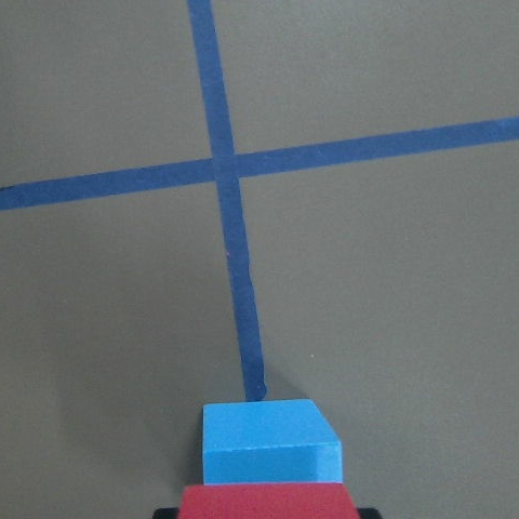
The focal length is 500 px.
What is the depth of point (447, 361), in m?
0.223
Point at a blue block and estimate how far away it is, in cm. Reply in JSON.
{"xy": [269, 437], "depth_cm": 17.6}
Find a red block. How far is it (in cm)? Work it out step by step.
Pixel: (264, 502)
Edges: (182, 501), (351, 501)
Span in pixels = 351 - 182 = 169 px
Actual span ≈ 4.5 cm
Distance = focal length · actual span / span in pixels = 500 · 4.5 / 169 = 13.3 cm
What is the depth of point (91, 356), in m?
0.215
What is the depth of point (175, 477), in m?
0.219
